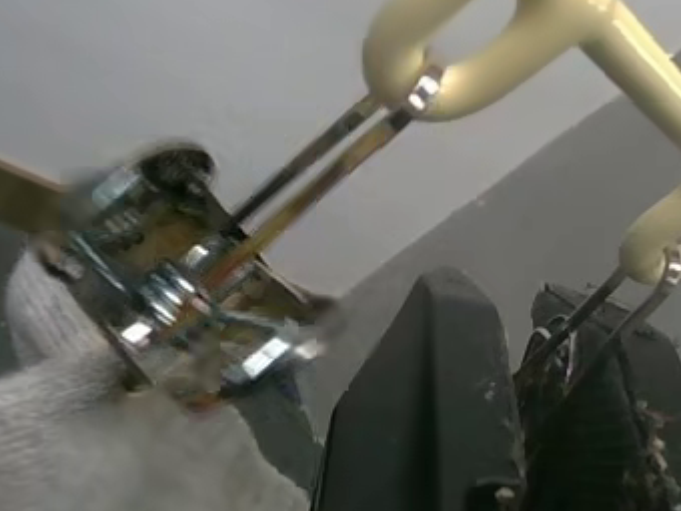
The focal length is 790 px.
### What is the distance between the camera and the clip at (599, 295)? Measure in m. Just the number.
0.091

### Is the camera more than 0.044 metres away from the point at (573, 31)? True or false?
true

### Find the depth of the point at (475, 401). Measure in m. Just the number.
0.068

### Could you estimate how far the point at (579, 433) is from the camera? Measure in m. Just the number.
0.073

